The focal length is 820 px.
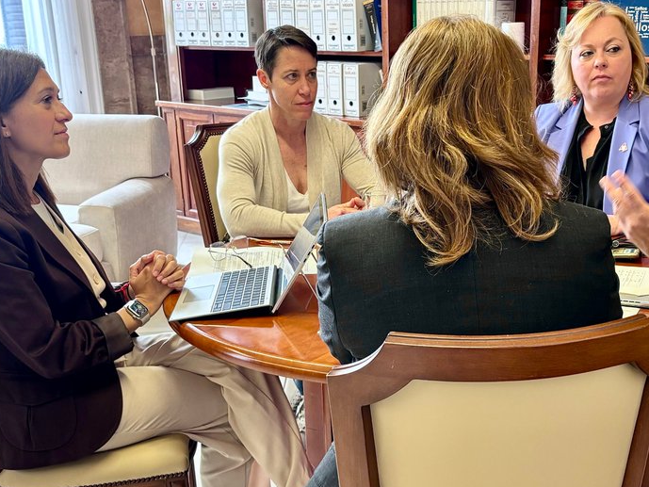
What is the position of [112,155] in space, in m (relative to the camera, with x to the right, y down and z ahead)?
(-1.01, -0.42, 4.12)

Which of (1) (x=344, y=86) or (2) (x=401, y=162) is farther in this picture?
(1) (x=344, y=86)

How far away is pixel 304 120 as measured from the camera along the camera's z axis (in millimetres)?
2682

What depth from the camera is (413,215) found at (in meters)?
1.08

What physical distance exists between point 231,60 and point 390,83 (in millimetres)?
4537

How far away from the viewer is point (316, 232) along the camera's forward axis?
5.77ft

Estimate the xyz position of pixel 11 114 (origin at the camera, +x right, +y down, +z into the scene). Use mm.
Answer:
(-654, -270, 1835)

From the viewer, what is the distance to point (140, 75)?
5.80 metres

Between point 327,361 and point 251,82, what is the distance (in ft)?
13.8

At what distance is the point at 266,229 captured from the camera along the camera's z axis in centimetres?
250

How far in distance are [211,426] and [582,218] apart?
1.11 metres

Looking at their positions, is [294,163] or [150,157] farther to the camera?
[150,157]

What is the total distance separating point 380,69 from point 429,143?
3367mm

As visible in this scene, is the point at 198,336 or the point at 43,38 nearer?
the point at 198,336

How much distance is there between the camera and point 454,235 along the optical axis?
104 cm

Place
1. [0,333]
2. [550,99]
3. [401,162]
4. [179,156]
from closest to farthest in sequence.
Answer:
[401,162]
[0,333]
[550,99]
[179,156]

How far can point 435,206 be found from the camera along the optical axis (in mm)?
1071

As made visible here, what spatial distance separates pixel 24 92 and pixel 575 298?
1308 mm

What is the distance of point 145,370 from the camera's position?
1.85m

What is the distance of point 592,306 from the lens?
1.06 metres

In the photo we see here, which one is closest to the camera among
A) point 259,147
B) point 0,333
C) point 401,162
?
point 401,162

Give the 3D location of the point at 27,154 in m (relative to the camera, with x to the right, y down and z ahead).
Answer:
(-0.65, -0.19, 1.92)

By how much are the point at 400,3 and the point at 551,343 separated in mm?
3658
